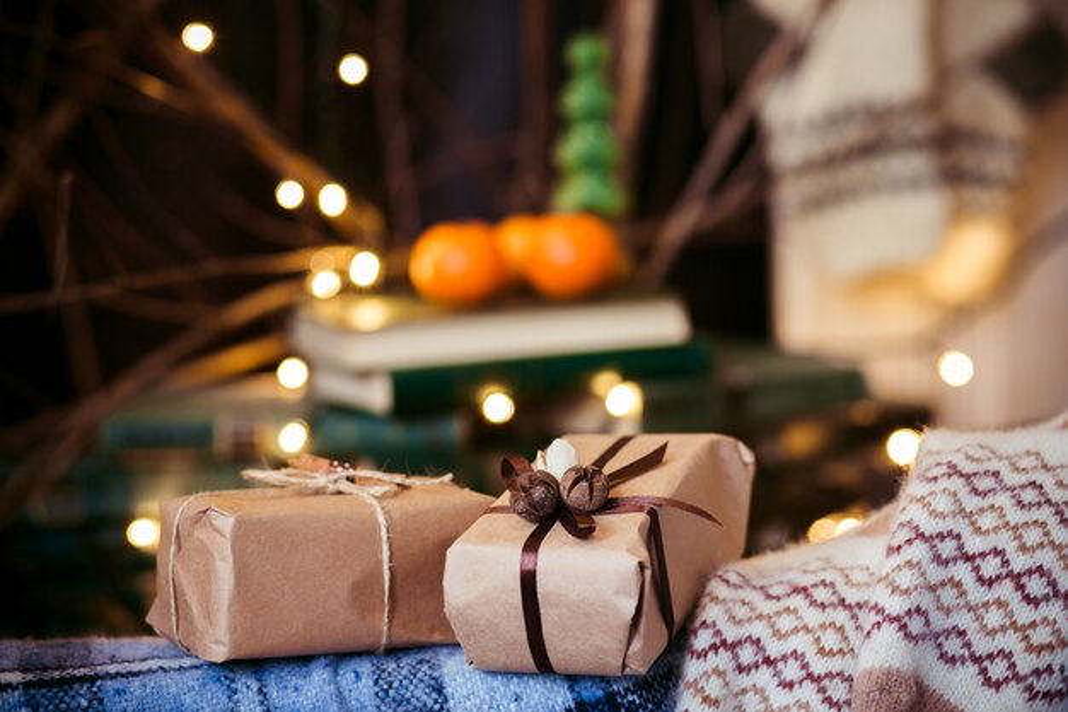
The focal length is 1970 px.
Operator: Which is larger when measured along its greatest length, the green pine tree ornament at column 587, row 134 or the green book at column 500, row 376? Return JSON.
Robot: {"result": "green book"}
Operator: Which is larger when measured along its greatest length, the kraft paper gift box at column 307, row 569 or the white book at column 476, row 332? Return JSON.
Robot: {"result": "white book"}
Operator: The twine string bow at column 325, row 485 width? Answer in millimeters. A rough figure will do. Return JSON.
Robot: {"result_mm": 104}
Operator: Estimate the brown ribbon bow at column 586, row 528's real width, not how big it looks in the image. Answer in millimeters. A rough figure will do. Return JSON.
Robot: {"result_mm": 78}
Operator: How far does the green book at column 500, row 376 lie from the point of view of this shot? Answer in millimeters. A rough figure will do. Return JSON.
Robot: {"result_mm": 1031}
